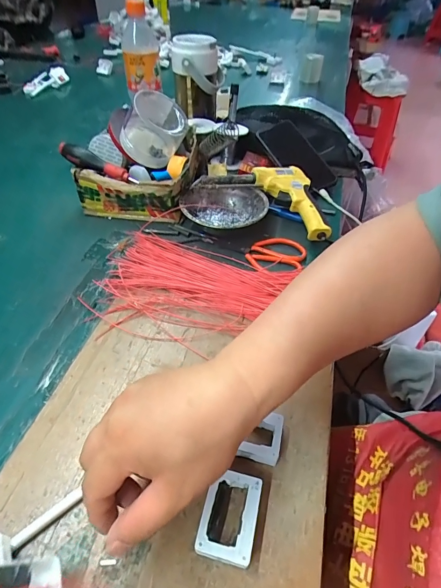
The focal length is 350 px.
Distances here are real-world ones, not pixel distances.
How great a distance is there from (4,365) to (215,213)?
0.33m

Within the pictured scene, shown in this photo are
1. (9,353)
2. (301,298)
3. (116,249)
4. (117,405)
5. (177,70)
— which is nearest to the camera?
(117,405)

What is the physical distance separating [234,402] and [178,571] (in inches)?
5.35

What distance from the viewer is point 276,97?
102.6 cm

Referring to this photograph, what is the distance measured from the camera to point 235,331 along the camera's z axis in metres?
0.40

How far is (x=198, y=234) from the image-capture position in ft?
1.68

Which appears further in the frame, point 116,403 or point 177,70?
point 177,70

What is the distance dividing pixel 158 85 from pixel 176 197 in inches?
9.91

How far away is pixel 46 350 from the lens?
37.6cm

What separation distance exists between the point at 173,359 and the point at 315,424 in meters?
0.15

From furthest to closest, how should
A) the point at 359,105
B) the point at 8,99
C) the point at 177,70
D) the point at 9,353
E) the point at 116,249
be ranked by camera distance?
the point at 359,105, the point at 8,99, the point at 177,70, the point at 116,249, the point at 9,353

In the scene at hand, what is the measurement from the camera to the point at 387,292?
0.27 m

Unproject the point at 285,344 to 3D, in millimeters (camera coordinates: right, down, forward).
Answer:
(44, 34, 236)

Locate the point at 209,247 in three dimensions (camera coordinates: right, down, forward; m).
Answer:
(-0.016, -0.066, 0.499)

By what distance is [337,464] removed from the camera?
40.3 centimetres

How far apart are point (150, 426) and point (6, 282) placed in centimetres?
34.5

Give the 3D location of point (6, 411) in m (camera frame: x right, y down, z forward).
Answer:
(-0.201, 0.110, 0.328)

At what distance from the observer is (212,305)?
0.42 m

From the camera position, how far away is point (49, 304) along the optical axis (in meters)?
0.42

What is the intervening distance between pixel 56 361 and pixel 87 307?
7.3 centimetres

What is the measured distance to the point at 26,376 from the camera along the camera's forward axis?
0.35 metres

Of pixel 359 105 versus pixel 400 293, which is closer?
pixel 400 293

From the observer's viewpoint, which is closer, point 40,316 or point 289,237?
point 40,316
